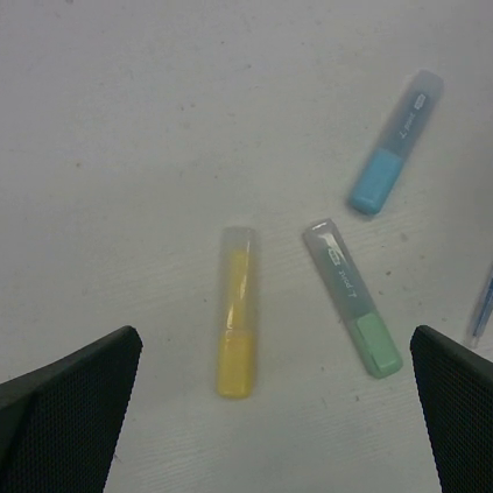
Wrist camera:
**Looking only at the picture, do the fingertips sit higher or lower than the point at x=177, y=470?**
The fingertips are higher in the picture.

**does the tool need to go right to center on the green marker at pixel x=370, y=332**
yes

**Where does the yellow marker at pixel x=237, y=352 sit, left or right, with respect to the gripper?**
Left.

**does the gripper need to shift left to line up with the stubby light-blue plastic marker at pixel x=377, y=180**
no

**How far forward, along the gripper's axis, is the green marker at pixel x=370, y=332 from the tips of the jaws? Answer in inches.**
4.0 inches from the fingertips.

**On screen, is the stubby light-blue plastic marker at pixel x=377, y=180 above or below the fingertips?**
The stubby light-blue plastic marker at pixel x=377, y=180 appears above the fingertips in the picture.

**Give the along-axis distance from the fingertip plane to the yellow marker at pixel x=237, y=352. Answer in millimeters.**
It's 90 millimeters.

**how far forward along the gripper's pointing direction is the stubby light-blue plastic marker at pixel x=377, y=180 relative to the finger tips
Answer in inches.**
7.3 inches or so.

